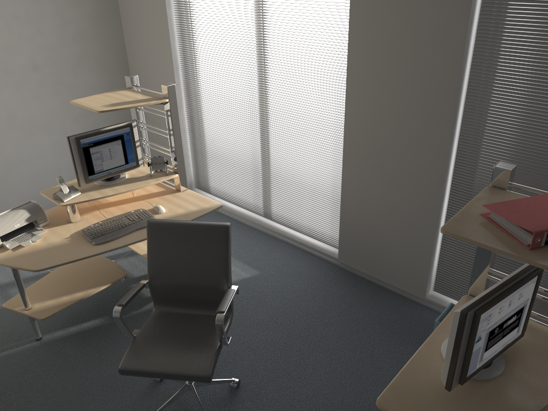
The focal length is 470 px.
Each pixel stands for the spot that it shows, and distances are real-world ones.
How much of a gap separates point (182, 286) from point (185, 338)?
0.30 metres

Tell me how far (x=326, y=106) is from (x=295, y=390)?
80.6 inches

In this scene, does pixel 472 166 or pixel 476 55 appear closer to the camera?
pixel 476 55

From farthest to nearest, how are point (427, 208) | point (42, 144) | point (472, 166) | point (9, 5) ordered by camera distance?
point (42, 144) → point (9, 5) → point (427, 208) → point (472, 166)

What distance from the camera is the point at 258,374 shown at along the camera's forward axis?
304cm

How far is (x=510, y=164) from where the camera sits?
2.00m

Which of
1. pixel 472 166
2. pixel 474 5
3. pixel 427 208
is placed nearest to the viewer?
pixel 474 5

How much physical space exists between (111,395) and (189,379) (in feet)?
2.77

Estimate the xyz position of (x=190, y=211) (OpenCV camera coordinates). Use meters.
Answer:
(-0.60, 0.04, 3.45)

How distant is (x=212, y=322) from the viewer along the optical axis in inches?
108

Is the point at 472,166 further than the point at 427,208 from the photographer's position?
No

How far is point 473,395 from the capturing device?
179 cm

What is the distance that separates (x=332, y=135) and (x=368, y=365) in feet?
5.62

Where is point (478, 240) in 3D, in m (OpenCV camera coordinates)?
(0.71, 0.12, 1.66)

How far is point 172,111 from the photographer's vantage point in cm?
344

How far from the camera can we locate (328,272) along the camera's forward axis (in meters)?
3.97

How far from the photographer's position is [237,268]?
4.06 metres

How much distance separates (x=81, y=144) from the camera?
328cm

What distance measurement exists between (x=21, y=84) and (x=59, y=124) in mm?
514

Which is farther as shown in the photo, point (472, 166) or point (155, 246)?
point (472, 166)

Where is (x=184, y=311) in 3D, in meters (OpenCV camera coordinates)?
(-0.53, 0.63, 2.83)

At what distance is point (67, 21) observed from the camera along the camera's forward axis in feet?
14.8

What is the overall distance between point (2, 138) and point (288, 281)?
9.70 feet
